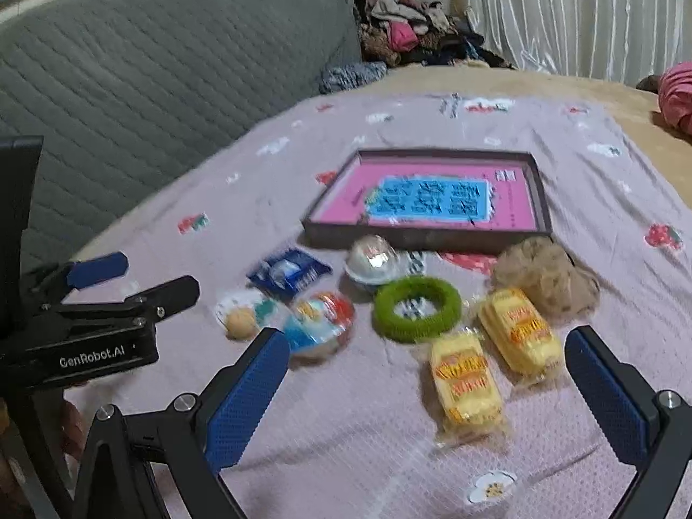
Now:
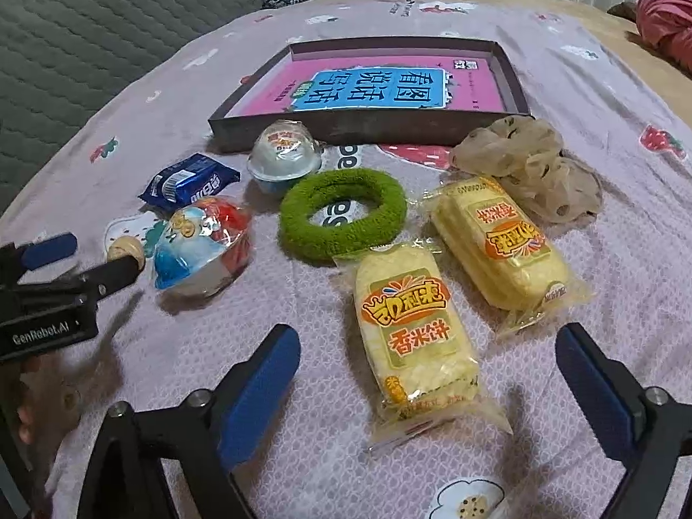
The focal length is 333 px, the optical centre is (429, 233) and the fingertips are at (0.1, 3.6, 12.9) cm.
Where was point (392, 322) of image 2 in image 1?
[454, 378]
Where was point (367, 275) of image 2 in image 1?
[439, 351]
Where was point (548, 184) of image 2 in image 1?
[557, 291]
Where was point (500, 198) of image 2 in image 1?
[522, 303]
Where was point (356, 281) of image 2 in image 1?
[431, 354]
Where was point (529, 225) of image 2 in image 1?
[540, 321]
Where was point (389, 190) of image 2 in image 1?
[451, 296]
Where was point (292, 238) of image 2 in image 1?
[386, 326]
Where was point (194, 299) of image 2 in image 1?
[312, 360]
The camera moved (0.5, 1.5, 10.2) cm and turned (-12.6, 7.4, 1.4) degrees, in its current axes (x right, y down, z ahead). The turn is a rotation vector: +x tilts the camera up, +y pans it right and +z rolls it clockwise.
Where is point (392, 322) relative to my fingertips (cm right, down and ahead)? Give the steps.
Match in image 1: (454, 378)
Lens distortion: too large to triangulate
Depth ≈ 12.6 cm
Right of the camera = (x - centre x) * depth / focal length = (392 - 429) * 12.6 / 333 = -1.4 cm
Down from the camera = (y - centre y) * depth / focal length = (322 - 233) * 12.6 / 333 = 3.4 cm
Offset = (right, down, depth) - fingertips = (-1.4, 3.4, 12.6) - (0.1, 3.6, 12.9) = (-1.5, -0.2, -0.3) cm
Would closing now pinch that exact spot? yes
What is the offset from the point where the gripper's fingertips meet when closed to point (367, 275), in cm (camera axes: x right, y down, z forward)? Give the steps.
Match in image 1: (439, 351)
Lens distortion: too large to triangulate
Depth ≈ 14.3 cm
Right of the camera = (x - centre x) * depth / focal length = (367 - 429) * 14.3 / 333 = -2.7 cm
Down from the camera = (y - centre y) * depth / focal length = (275 - 233) * 14.3 / 333 = 1.8 cm
Offset = (right, down, depth) - fingertips = (-2.7, 1.8, 14.3) - (0.1, 3.6, 12.9) = (-2.8, -1.8, 1.4) cm
Would closing now pinch that exact spot? no
